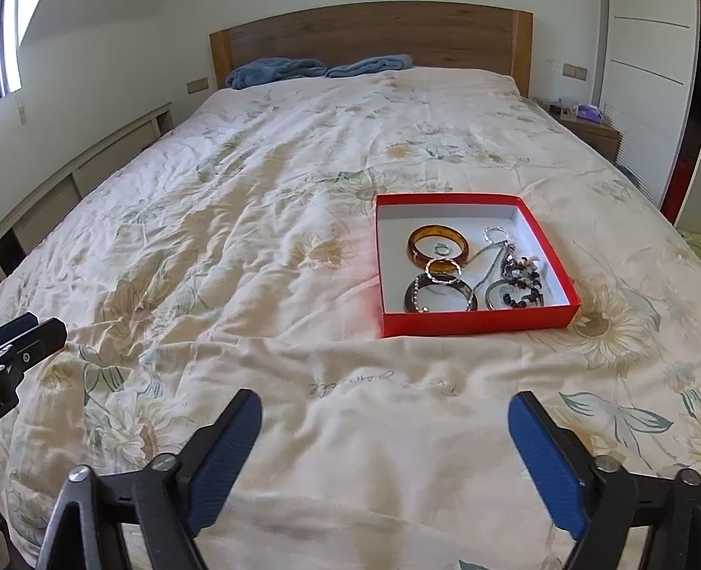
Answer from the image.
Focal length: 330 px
Estimate depth: pixel (201, 299).
0.388 m
How much more distant from the viewpoint is pixel (372, 255) than pixel (448, 490)?
0.222 m
Along the viewing direction, how far away is pixel (340, 313)?
0.349 m
What's the length of the vector from pixel (183, 128) to pixel (372, 255)?
1.353 m
